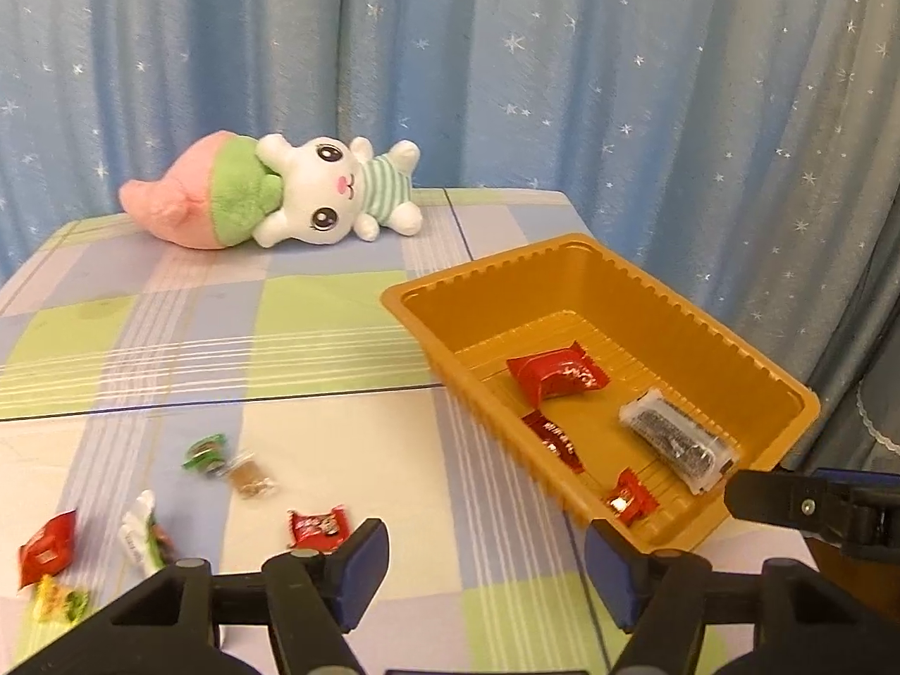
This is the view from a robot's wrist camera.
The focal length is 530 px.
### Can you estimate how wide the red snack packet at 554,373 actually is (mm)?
34 millimeters

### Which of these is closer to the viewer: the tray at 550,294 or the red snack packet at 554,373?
the red snack packet

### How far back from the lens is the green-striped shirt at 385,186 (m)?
0.553 meters

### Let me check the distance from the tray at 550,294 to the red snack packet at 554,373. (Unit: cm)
11.9 centimeters

